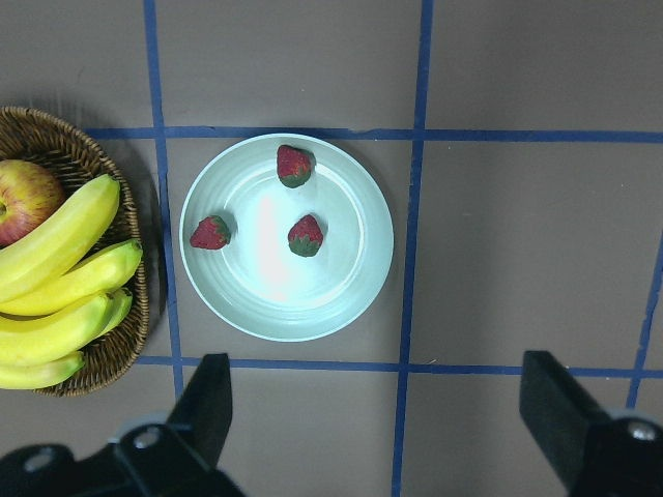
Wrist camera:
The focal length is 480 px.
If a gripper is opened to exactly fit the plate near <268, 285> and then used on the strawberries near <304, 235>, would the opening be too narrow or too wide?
Too wide
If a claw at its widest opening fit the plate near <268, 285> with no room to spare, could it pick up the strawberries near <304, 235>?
Yes
